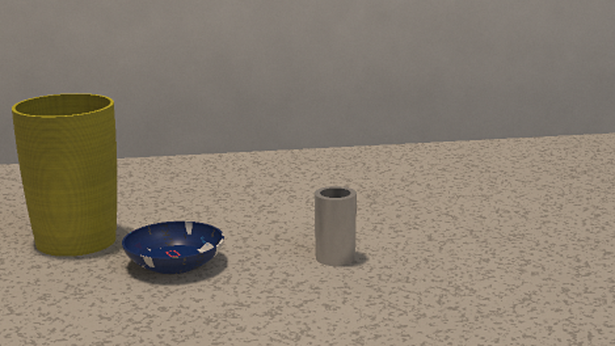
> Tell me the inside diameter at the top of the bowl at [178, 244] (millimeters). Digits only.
79
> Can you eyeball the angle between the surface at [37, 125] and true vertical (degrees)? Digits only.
0
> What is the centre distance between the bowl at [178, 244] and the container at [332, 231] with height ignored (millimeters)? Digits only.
133
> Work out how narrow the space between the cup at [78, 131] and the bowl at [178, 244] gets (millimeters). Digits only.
29
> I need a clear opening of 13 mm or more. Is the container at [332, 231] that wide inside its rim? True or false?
true
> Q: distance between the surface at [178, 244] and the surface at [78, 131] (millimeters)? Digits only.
128
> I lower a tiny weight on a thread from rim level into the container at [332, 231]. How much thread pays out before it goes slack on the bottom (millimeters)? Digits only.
50
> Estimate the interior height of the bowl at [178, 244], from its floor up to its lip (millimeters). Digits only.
17
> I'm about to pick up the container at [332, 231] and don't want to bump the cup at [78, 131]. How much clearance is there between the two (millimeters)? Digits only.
173
